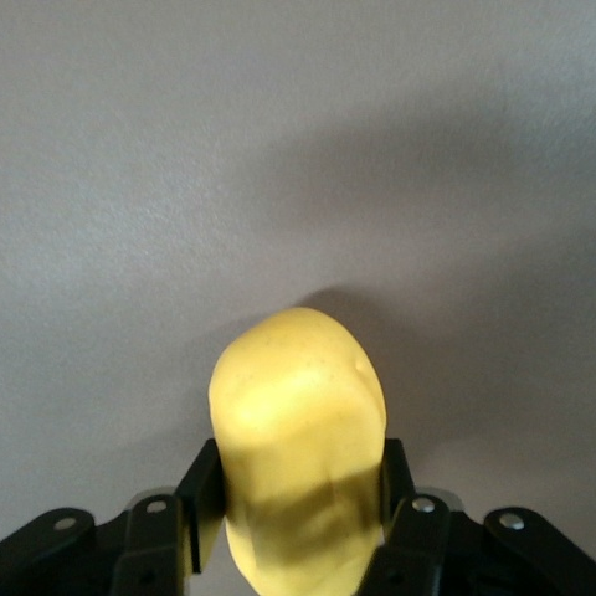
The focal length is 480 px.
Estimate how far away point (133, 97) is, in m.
0.157
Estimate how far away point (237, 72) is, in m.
0.151
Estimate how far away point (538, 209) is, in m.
0.154
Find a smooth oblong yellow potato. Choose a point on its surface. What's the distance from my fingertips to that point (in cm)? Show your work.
Where the fingertips would meet: at (303, 485), depth: about 16.4 cm
Smooth oblong yellow potato: at (296, 394), depth: about 13.0 cm
Forward = object depth - fingertip depth = 13.0 - 16.4 = -3.4 cm
Right of the fingertips: about 0.0 cm
Down from the fingertips: about -3.8 cm
Straight-line distance = sqrt(forward^2 + right^2 + down^2) = sqrt((-3.4)^2 + 0.0^2 + (-3.8)^2) = 5.1 cm
